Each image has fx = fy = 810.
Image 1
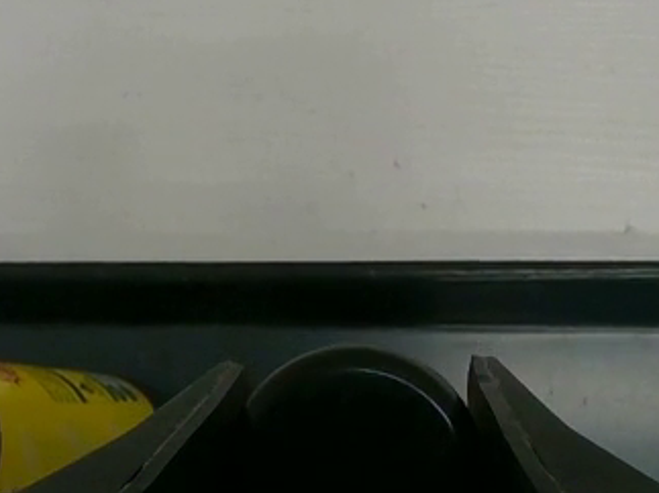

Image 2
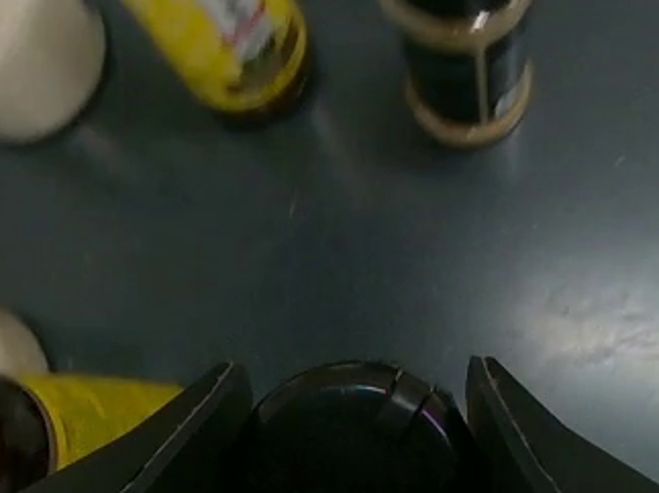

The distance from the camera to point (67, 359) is 28 centimetres.
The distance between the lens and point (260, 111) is 27 centimetres.
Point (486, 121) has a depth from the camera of 25 centimetres.
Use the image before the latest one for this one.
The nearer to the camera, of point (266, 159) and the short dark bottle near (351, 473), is the short dark bottle near (351, 473).
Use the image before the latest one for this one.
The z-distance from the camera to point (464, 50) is 27 centimetres.
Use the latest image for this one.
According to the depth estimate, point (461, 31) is 19 centimetres from the camera.
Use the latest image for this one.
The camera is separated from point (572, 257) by 25 centimetres.
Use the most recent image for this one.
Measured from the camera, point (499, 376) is 13 centimetres away.
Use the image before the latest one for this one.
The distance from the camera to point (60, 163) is 27 centimetres.
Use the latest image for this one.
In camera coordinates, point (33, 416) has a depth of 16 centimetres.
